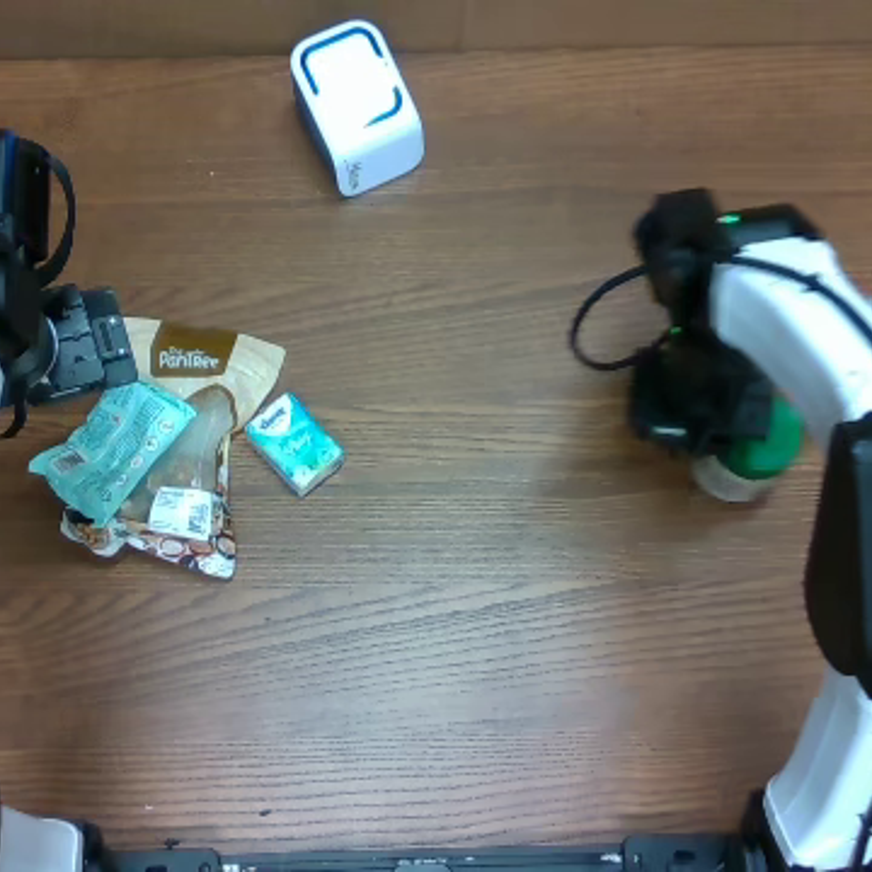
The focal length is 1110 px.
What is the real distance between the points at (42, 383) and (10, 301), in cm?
16.2
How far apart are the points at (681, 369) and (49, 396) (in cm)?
42.2
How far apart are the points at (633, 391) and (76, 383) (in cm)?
40.9
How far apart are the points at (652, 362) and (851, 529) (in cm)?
36.2
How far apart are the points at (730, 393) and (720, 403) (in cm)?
1.0
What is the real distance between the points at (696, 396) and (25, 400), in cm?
45.4
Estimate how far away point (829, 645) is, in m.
0.54
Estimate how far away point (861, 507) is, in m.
0.49
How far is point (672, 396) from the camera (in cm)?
80.0
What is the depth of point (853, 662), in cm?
51.5
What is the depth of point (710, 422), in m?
0.81
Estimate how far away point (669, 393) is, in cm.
80.2
